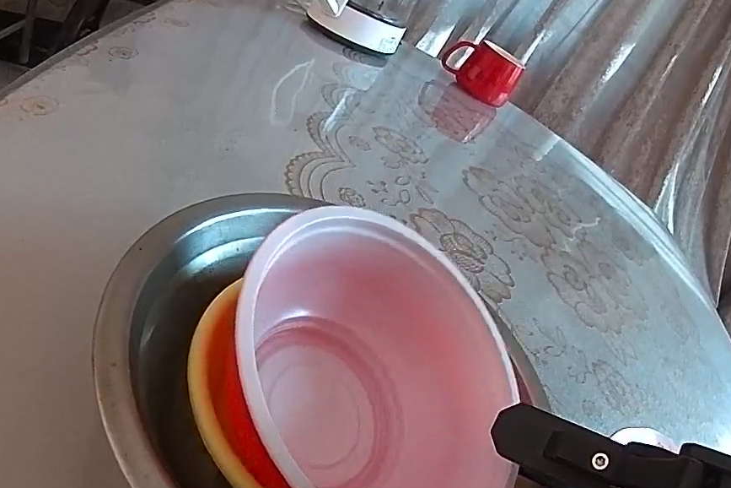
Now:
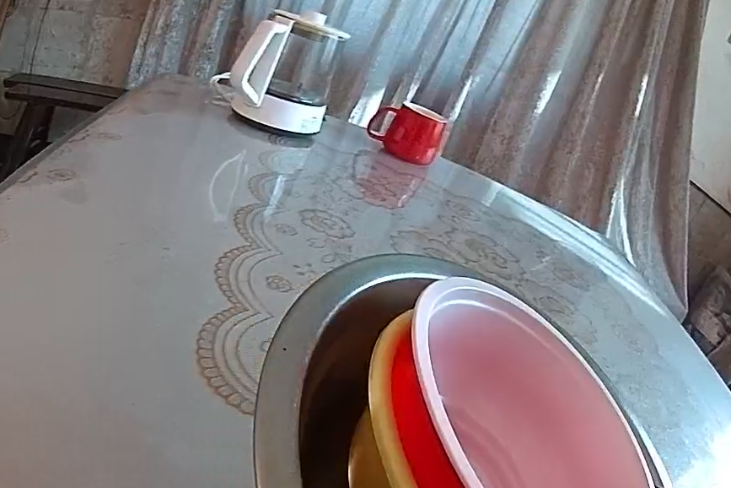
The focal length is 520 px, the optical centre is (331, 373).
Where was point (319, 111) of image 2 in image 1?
[399, 33]
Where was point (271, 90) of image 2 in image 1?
[352, 3]
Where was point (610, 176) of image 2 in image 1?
[666, 156]
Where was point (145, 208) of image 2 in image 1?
[213, 97]
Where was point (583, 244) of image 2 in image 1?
[637, 216]
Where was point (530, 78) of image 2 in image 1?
[603, 43]
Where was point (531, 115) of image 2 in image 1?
[598, 80]
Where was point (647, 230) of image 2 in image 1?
[693, 218]
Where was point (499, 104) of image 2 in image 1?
[568, 62]
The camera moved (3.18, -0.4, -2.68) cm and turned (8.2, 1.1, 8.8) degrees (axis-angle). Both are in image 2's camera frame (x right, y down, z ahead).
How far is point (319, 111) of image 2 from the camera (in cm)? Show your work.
Match in image 1: (399, 33)
Lens distortion: too large to triangulate
Estimated depth ≈ 67.4 cm
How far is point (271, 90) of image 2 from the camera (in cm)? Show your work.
Match in image 1: (352, 3)
Lens distortion: too large to triangulate
Estimated depth ≈ 62.9 cm
